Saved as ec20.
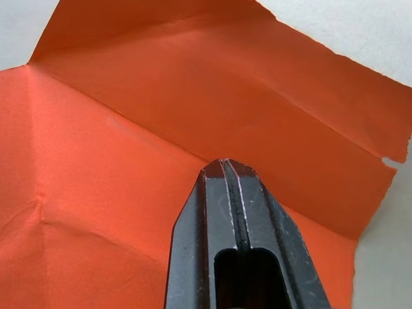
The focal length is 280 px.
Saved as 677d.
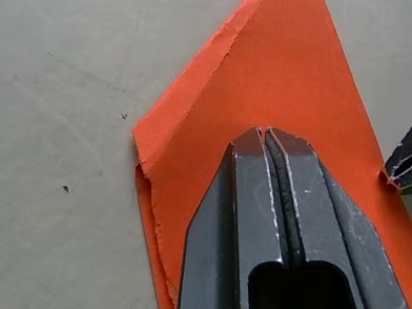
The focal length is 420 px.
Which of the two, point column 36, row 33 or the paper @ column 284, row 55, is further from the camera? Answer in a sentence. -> The paper @ column 284, row 55 is deeper.
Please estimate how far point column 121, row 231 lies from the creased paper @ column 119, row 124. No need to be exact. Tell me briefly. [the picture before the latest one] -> Approximately 0.04 metres.
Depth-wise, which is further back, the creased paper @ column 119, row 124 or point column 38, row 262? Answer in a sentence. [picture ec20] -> That would be the creased paper @ column 119, row 124.
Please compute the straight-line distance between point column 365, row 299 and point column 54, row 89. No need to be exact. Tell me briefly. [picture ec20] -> 0.14 metres
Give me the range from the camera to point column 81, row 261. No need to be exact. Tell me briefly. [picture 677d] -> Looks like 0.08 metres.
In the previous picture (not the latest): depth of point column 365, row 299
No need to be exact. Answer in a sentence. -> Point column 365, row 299 sits about 0.10 metres away.
